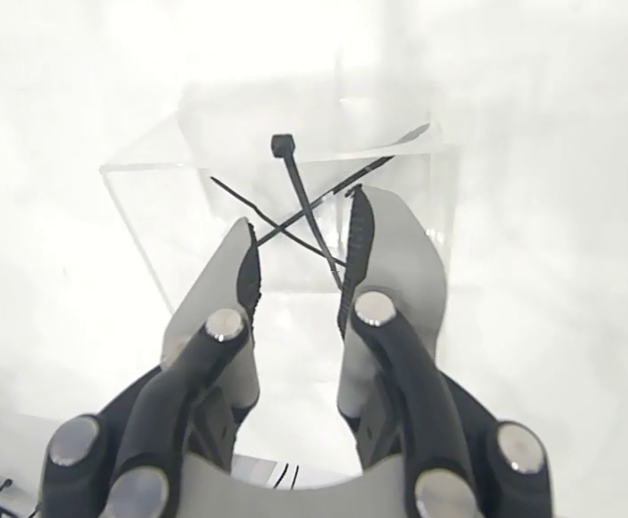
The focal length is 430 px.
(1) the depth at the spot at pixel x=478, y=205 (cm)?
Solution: 13.7
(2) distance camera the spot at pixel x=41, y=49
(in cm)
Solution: 12.5
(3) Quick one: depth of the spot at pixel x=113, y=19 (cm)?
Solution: 11.5
